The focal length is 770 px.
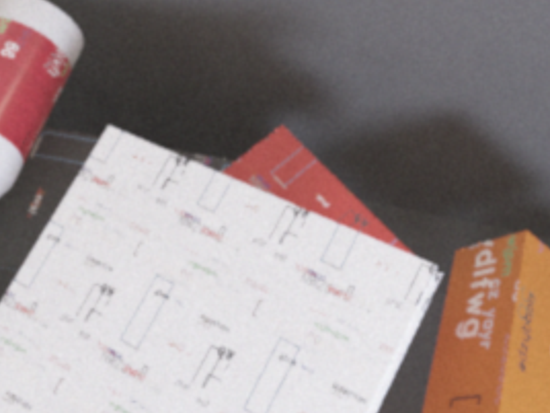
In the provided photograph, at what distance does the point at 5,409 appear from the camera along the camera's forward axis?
28.7 cm

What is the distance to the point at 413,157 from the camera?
435mm

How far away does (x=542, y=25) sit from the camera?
0.313 metres

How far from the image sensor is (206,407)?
0.847ft

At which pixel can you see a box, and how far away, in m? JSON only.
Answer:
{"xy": [526, 366], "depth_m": 0.288}
